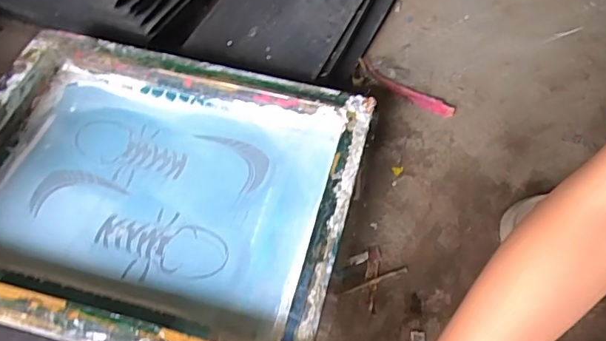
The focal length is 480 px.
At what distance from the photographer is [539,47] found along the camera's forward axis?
76.7cm

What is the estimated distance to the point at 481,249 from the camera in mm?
571

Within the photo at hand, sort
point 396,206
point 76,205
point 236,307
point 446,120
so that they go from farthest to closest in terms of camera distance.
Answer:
point 446,120 > point 396,206 > point 76,205 > point 236,307

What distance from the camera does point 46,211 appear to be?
0.547 m

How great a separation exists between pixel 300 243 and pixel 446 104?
0.326 meters

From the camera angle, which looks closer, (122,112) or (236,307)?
(236,307)

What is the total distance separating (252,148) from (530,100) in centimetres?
42.6

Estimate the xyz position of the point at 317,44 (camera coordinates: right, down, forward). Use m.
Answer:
(0.022, -0.182, 0.693)

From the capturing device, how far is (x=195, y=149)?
0.594 m

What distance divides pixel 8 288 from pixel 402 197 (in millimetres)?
447

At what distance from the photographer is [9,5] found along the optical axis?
76.8 cm

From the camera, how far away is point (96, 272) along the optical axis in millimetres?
510

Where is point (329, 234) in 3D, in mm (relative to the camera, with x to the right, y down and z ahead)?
(28, 66, 493)

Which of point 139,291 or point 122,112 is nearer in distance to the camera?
point 139,291

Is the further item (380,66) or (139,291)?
(380,66)

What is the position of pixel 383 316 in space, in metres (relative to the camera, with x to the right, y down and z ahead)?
(0.092, 0.166, 0.539)

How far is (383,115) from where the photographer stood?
0.687 metres

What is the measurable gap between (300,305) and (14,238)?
32.5 cm

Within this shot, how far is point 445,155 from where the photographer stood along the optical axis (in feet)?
2.125

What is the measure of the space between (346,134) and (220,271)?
21.2 centimetres

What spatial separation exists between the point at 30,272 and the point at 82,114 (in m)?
0.210

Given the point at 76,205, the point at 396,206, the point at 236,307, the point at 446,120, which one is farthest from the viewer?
the point at 446,120

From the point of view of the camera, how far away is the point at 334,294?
549 millimetres
